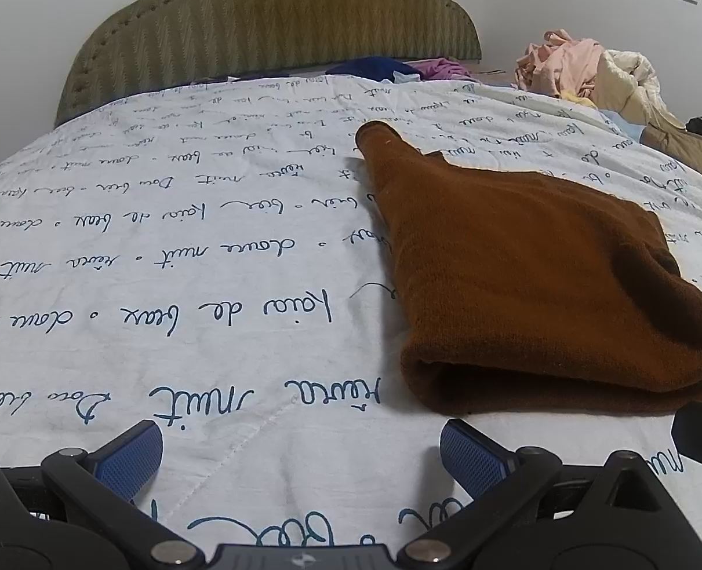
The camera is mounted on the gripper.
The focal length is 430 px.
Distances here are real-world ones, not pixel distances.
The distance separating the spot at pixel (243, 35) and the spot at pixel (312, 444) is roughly 1423 mm.
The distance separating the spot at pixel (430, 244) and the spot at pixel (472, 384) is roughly 76 mm.
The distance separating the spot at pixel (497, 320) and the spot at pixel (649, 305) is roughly 108 mm.
